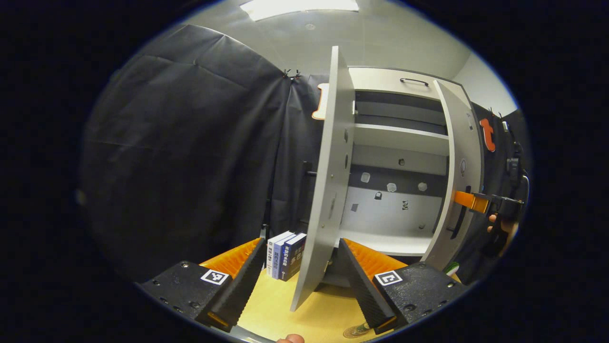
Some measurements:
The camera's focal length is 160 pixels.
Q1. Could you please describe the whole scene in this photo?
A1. A wide, round fisheye view shows a pale cabinet with its door standing open, next to dark sheeting hung over the wall. A few books stand on a yellowish surface near the door. Two black and orange gripper fingers with square markers reach in from the bottom of the view.

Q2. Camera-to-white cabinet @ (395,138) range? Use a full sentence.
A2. From the lens, the white cabinet @ (395,138) is about 46.1cm away.

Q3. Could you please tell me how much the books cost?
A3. I'm sorry, but I can't tell the price of the books from this photo.

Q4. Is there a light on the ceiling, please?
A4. Yes, there is a bright light on the ceiling.

